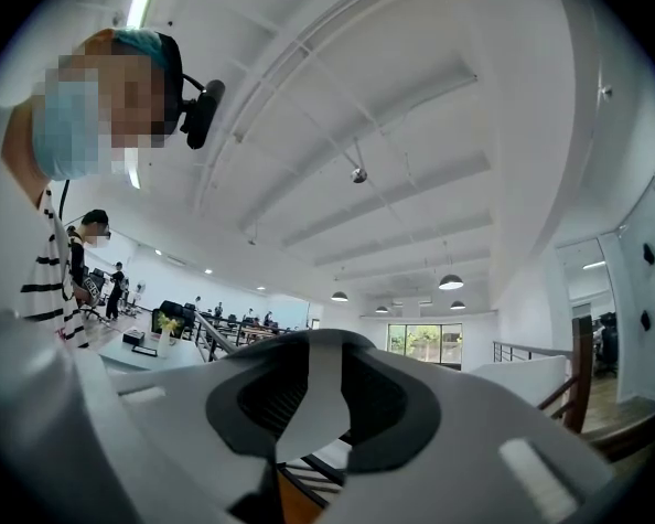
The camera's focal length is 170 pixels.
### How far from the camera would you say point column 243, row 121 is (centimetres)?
186.9 cm

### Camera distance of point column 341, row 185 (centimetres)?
317.9 cm

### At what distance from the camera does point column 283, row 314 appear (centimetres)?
620.5 cm

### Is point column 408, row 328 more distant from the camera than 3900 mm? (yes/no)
Yes

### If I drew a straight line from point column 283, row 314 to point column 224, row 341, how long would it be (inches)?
207.8 in

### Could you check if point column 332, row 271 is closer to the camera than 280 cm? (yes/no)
No

